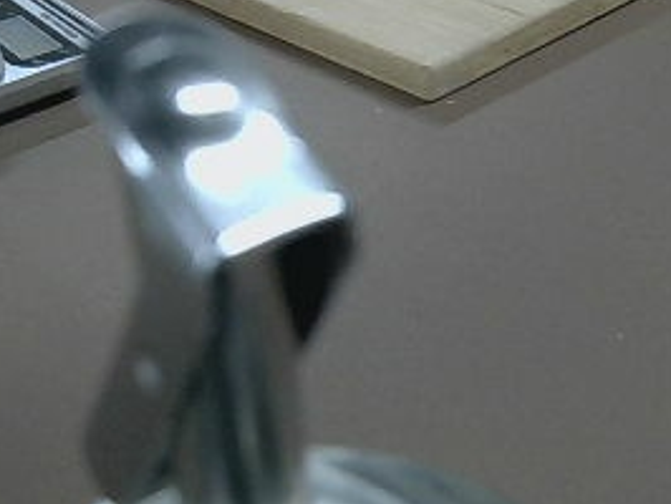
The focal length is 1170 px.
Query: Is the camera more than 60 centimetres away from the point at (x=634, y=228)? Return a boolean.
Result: False
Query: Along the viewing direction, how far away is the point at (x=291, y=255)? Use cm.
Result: About 12.9 centimetres
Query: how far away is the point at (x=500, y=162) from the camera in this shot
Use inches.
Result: About 18.1 inches
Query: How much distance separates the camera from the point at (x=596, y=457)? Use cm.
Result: About 32.5 centimetres
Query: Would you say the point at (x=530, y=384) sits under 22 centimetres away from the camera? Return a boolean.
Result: False
